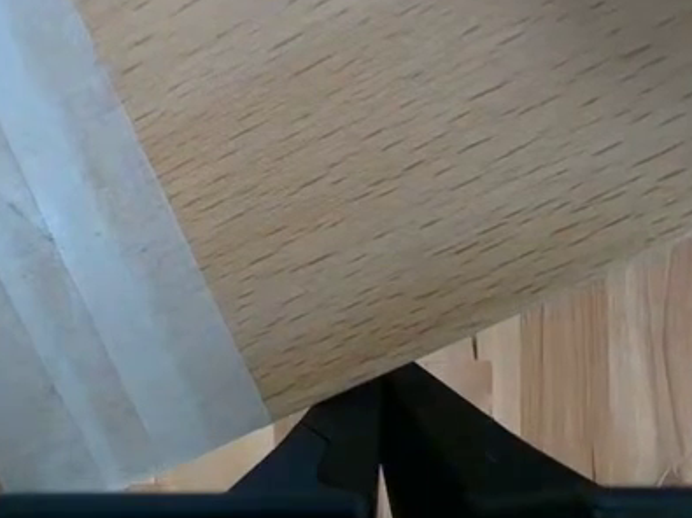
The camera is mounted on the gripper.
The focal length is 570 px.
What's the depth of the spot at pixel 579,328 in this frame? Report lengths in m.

In this image, the depth of the spot at pixel 579,328 is roughly 0.219 m.

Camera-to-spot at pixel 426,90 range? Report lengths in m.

The estimated depth of the spot at pixel 426,90 from the camera is 0.078 m.

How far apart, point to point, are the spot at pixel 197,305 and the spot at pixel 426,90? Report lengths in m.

The 3D distance between the spot at pixel 197,305 and the spot at pixel 426,90 comes to 0.044 m.

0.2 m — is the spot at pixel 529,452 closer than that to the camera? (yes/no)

yes

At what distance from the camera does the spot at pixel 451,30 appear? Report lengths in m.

In this image, the depth of the spot at pixel 451,30 is roughly 0.077 m.

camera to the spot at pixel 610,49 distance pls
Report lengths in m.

The camera sees the spot at pixel 610,49 at a depth of 0.076 m.

